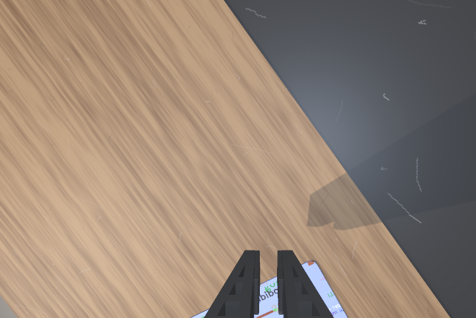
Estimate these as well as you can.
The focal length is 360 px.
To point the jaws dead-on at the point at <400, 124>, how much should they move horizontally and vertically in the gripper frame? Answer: 60 mm right and 55 mm up, then it's aligned.
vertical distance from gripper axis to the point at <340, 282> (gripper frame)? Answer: Should be 22 mm down.
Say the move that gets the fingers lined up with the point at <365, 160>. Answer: Move 45 mm right and 38 mm up to align with the point at <365, 160>.
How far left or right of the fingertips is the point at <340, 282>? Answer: 36 mm right, roughly.
